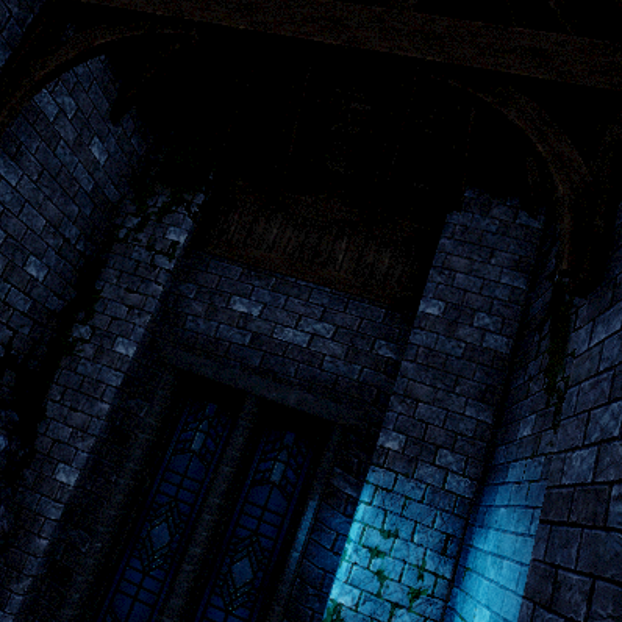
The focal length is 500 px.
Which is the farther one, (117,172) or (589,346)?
(117,172)

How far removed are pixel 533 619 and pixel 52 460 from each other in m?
4.67

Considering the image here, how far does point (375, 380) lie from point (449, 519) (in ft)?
5.06

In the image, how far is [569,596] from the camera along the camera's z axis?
2.12 meters

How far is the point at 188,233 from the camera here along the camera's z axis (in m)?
6.02

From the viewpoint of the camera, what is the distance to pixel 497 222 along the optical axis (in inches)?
229

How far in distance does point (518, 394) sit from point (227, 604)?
3.65 metres

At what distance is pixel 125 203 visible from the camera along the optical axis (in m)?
6.16

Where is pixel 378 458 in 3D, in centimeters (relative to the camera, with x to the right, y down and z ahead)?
(65, 147, 495)

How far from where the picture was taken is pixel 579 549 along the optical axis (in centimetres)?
218

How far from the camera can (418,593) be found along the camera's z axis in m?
4.51

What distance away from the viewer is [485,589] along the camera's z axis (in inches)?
157

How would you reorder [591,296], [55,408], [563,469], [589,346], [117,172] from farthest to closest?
1. [117,172]
2. [55,408]
3. [591,296]
4. [589,346]
5. [563,469]

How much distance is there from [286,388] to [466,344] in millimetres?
1921

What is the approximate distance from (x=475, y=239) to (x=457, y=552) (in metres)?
3.22

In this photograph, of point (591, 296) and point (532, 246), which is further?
point (532, 246)

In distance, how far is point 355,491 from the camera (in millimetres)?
5112

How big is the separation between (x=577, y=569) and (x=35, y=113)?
5.32m

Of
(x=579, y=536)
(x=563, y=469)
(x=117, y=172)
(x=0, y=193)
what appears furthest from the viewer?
(x=117, y=172)

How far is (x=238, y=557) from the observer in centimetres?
524

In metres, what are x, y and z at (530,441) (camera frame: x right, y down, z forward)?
(1.73, 1.06, 4.13)

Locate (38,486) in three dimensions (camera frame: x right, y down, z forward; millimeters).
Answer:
(-2902, 1873, 4953)

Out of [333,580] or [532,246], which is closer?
[333,580]
